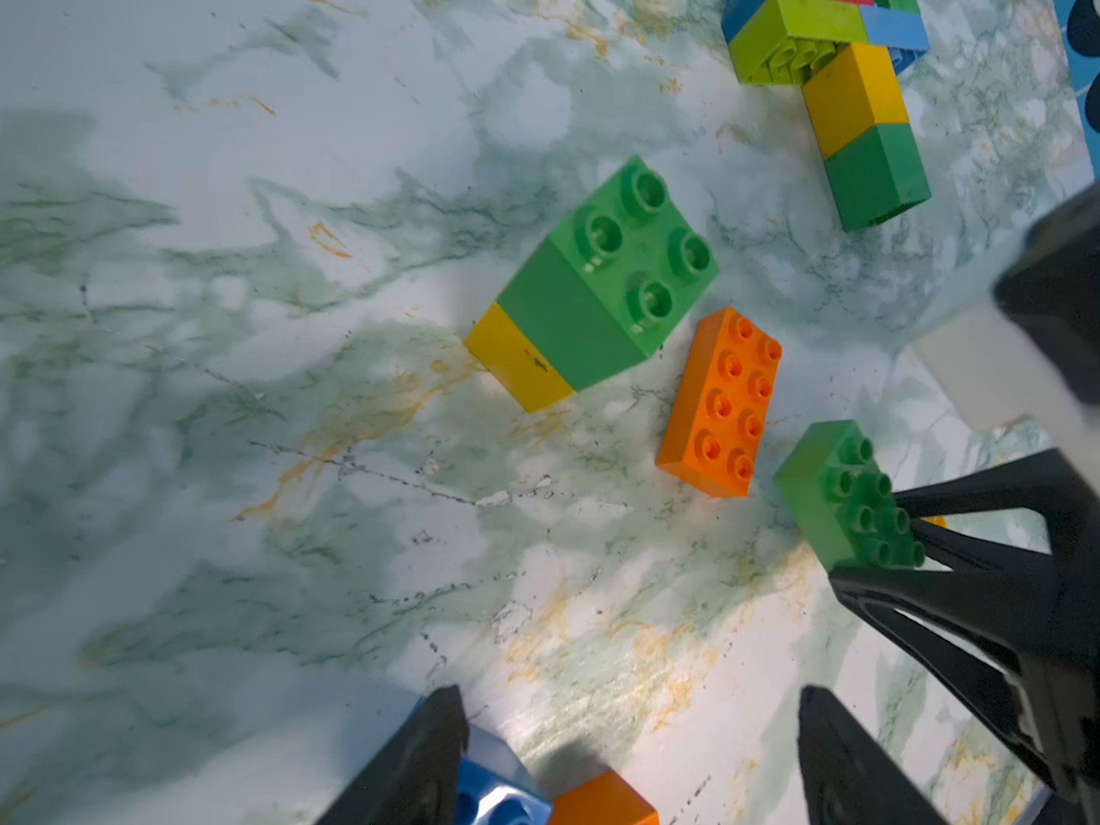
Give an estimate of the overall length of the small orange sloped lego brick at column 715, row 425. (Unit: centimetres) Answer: 6 cm.
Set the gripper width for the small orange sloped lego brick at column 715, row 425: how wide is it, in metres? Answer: Something like 0.04 m.
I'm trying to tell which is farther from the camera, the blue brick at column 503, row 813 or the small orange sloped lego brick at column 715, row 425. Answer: Probably the small orange sloped lego brick.
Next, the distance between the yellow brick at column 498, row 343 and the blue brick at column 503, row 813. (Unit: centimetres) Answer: Close to 11 cm.
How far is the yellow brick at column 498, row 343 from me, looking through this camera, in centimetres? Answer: Roughly 15 cm.
